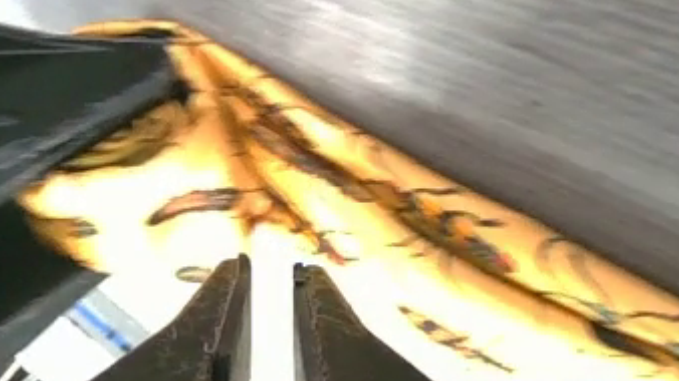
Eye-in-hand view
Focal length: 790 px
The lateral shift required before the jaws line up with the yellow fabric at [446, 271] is 0.03 metres to the right.
